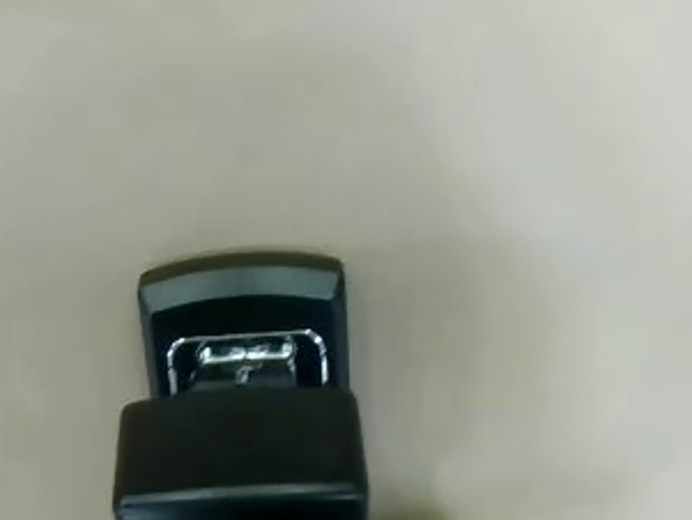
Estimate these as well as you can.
How far is the point at (279, 380) to the point at (378, 219), in m? Answer in a sentence. -> The Euclidean distance from the point at (279, 380) to the point at (378, 219) measures 0.030 metres.
How far is the point at (690, 203) located from the point at (523, 24), in m? Answer in a sentence. -> The point at (690, 203) and the point at (523, 24) are 0.043 metres apart.
How far apart are the point at (44, 233) and the point at (56, 54) in real space, point to point, in m? Answer in a sentence. -> The distance of the point at (44, 233) from the point at (56, 54) is about 0.029 metres.
How far does the point at (173, 219) lie from the point of view of this shot, in m? Answer in a sentence. -> Seen from the camera, the point at (173, 219) lies at a depth of 0.131 metres.
distance from camera to the point at (279, 380), in m? Answer in a sentence. -> The point at (279, 380) appears at a camera distance of 0.128 metres.
depth of the point at (44, 233)
Use m. Answer in a sentence. -> In camera coordinates, the point at (44, 233) has a depth of 0.129 metres.
Looking at this photo, what's the depth of the point at (523, 24), in m? Answer in a sentence. -> The range from the camera to the point at (523, 24) is 0.130 metres.
distance camera the point at (378, 219)
Use m. Answer in a sentence. -> The range from the camera to the point at (378, 219) is 0.135 metres.
